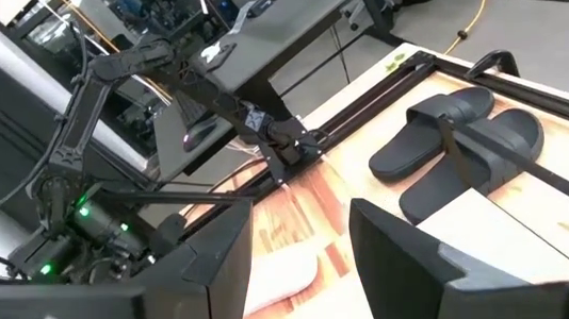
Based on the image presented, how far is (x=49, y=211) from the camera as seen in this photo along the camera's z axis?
17.14 inches

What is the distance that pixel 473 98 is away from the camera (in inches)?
23.93

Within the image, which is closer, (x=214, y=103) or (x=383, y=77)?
(x=214, y=103)

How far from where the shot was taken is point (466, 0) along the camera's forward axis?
2660 mm

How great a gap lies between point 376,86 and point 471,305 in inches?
32.34

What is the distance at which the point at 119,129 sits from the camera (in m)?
3.499

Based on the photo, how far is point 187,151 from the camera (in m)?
1.065

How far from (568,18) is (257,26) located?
5.957ft

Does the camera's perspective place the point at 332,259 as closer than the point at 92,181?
No

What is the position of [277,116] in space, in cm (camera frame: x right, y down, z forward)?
(-2.3, -13.9, 111.5)

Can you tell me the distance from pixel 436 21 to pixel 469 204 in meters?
2.661

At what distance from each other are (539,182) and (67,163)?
63.9cm

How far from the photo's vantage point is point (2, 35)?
2945 millimetres

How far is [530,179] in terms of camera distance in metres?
0.491

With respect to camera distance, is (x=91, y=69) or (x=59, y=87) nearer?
(x=91, y=69)

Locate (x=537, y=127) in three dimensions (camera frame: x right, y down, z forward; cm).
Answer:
(36.7, -4.7, 51.1)

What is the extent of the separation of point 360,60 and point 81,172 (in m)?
2.762

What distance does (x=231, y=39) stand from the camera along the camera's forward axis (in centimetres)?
139.2

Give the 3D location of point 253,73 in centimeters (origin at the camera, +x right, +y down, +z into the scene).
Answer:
(-9.3, -25.4, 102.0)

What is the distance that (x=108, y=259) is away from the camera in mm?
469

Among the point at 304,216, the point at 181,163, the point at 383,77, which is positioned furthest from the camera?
the point at 181,163

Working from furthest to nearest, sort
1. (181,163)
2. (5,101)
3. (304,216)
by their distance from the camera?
(5,101), (181,163), (304,216)

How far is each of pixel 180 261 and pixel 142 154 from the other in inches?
151.90
